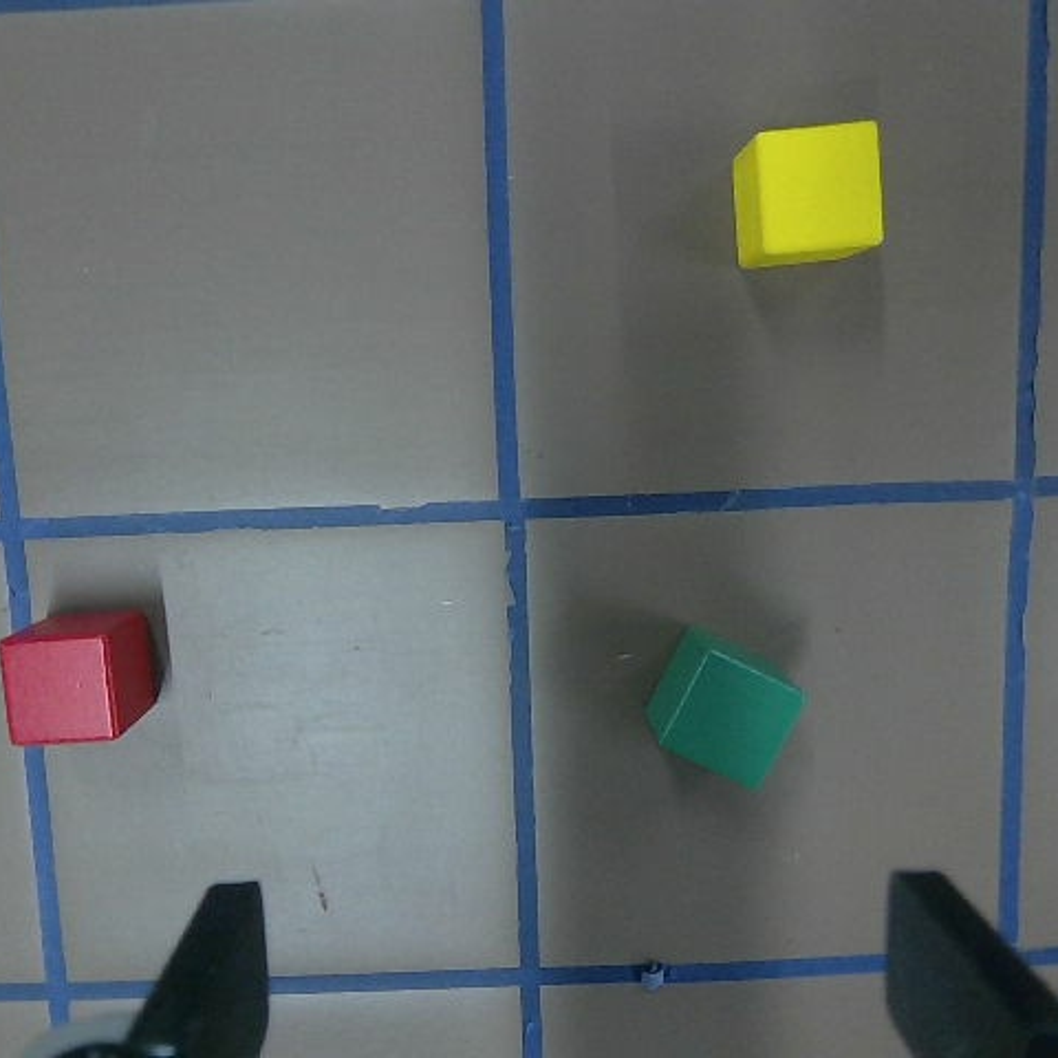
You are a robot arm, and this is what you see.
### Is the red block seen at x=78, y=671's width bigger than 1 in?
yes

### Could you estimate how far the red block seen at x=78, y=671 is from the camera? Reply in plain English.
From the lens, the red block seen at x=78, y=671 is about 440 mm away.

